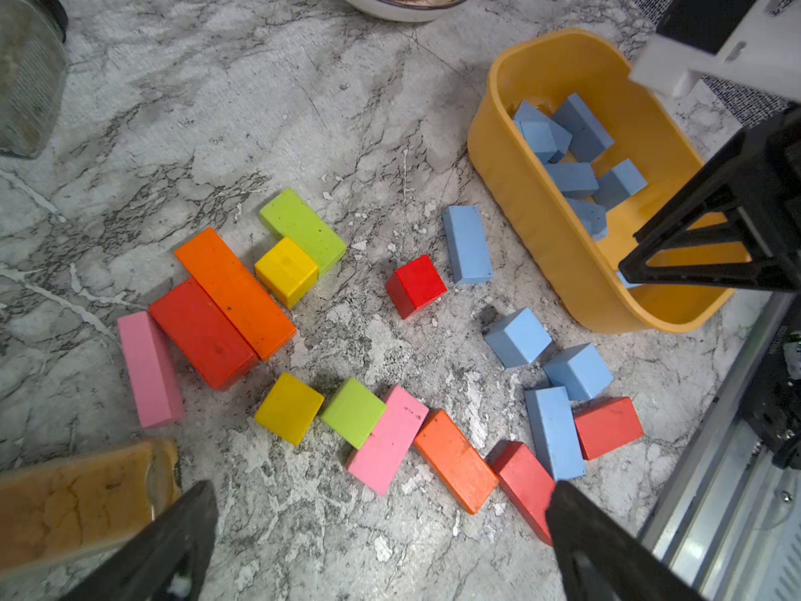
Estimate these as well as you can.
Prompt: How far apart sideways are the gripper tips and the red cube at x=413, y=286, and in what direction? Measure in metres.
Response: 0.026 m right

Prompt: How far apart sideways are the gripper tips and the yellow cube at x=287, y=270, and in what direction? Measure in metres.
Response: 0.056 m left

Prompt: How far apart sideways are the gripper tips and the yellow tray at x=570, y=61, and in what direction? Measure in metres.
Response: 0.181 m right

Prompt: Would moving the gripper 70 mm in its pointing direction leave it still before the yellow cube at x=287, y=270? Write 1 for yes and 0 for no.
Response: 1

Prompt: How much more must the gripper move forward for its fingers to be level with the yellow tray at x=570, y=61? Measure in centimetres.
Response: 31.2 cm

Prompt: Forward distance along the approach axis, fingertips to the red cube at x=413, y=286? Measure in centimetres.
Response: 14.8 cm

